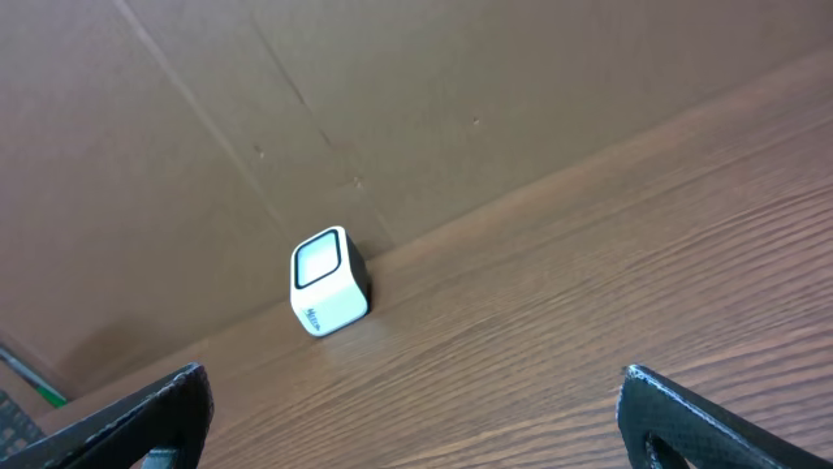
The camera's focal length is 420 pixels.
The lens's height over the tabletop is 25.2 centimeters.
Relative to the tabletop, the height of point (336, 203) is 10.4 centimeters.
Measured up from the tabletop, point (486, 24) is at 21.9 centimeters.
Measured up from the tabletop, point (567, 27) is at 16.7 centimeters.
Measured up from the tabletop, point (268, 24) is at 35.5 centimeters.
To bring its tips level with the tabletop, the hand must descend 18.9 centimeters.
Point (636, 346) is 0.0 centimeters above the tabletop.
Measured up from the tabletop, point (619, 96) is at 5.6 centimeters.
